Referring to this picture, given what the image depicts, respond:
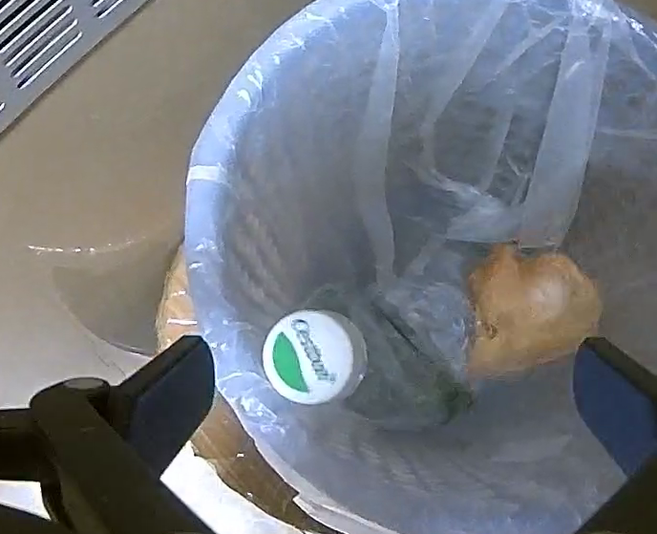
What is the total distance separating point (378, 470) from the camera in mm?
254

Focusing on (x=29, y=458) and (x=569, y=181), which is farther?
(x=569, y=181)

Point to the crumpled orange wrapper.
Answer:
[535, 302]

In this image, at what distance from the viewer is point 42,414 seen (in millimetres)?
93

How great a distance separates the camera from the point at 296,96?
0.29 metres

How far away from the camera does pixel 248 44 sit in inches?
13.71

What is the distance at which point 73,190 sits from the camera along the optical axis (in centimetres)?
30.7

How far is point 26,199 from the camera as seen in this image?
0.28 m

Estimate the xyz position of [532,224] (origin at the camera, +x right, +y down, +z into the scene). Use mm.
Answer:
(120, -24, 408)

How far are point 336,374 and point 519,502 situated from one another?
0.09 m

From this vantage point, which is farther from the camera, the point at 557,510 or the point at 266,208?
the point at 266,208

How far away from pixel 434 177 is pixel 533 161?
64mm

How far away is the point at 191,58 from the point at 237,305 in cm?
12.7

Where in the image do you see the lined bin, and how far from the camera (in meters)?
(243, 182), 0.274 meters

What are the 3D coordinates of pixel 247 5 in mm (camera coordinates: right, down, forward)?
(-39, -121, 317)

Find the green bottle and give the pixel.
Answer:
(387, 359)

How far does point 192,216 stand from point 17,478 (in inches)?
6.64

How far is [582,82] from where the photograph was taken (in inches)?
12.47

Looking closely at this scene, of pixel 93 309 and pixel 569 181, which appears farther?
pixel 93 309

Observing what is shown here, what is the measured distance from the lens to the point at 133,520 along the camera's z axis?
0.07 metres
